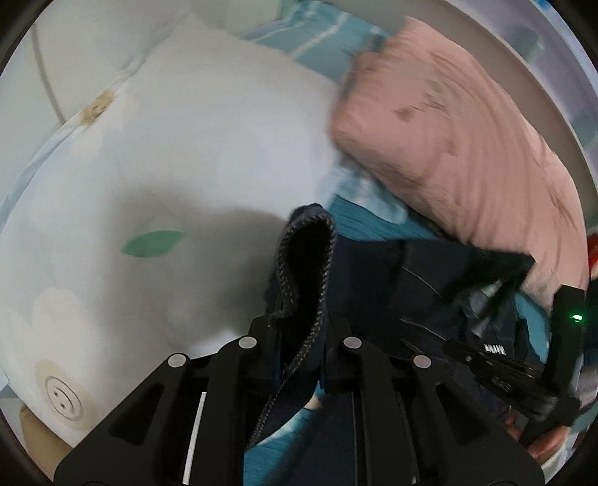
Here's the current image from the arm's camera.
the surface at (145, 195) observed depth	175 mm
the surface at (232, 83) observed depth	221 mm
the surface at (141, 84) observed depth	185 mm
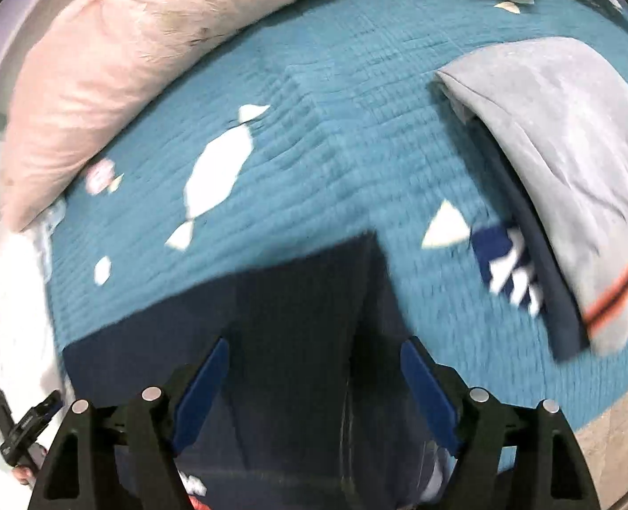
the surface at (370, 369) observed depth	180 mm
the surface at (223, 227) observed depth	247 mm
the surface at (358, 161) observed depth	217 mm
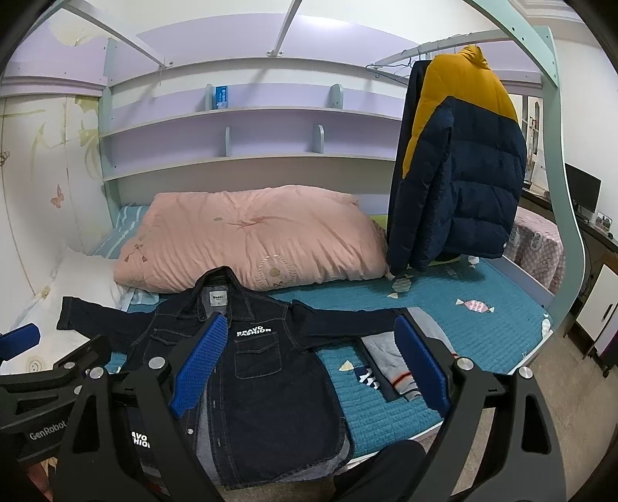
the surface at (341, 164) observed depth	1215 mm
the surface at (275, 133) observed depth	1069 mm
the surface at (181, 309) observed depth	611 mm
